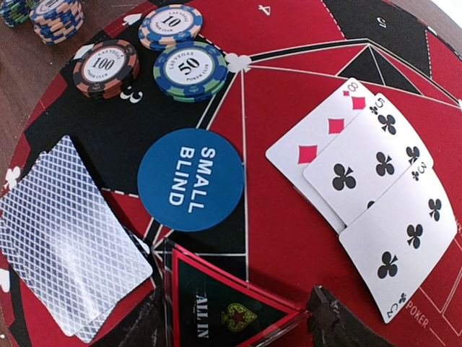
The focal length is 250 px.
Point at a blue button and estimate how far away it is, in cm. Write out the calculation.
Pixel: (191, 171)
Edge pixels: (138, 180), (243, 180)
Apparent size = 243 - 138 = 105 px
Physical size ≈ 4.9 cm
Distance = focal length × physical size / apparent size = 250 × 4.9 / 105 = 11.7 cm
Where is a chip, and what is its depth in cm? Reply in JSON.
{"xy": [191, 69], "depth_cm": 12.3}
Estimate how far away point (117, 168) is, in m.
0.110
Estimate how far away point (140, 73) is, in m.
0.128
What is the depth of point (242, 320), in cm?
8.7
